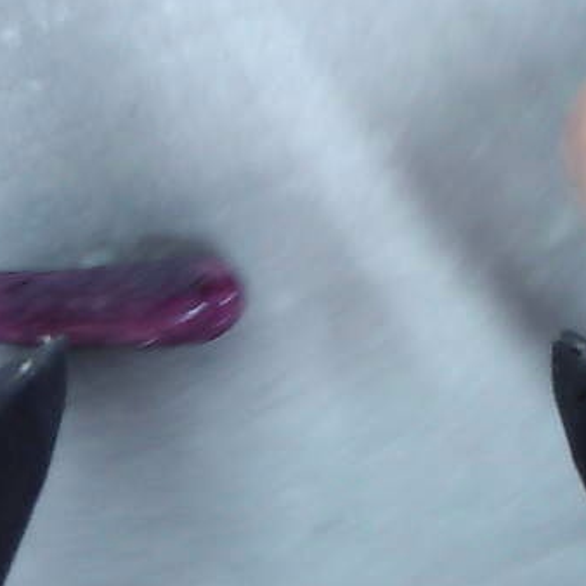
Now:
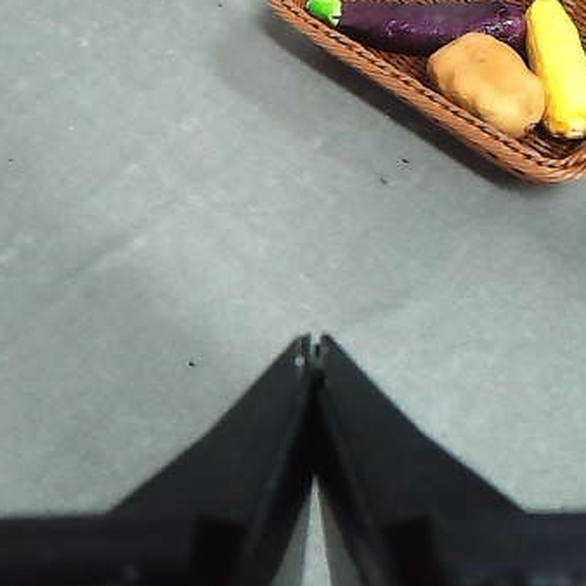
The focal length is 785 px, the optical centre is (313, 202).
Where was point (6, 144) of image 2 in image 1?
[129, 88]
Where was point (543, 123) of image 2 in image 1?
out of view
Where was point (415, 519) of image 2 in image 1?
on the gripper
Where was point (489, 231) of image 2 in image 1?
out of view
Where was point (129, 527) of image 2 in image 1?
on the gripper
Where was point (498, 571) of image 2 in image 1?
on the gripper
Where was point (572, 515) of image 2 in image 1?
on the gripper
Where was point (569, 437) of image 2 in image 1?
out of view
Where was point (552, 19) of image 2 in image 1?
out of view
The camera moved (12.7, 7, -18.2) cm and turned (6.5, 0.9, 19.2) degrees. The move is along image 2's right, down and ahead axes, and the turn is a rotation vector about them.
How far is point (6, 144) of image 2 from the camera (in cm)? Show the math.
Same point in image 1: (129, 88)
Lens distortion: small
Without the rotation = (129, 88) rotated by (-6.5, -0.9, -19.2) degrees = (105, 244)
Shift in y = 244 - 144 = 100 px
Pixels from centre = 244 - 202 = 42 px
Depth = (focal length · move down - pixels from centre · move ahead) / shift = (785 · 7 - 42 · (-18.2)) / 100 = (5495 - (-764.4)) / 100 = 6259.4 / 100 = 62.6 cm
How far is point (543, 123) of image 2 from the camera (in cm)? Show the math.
Same point in image 1: out of view, so can't triangulate
Depth by eye ≈ 56.1 cm
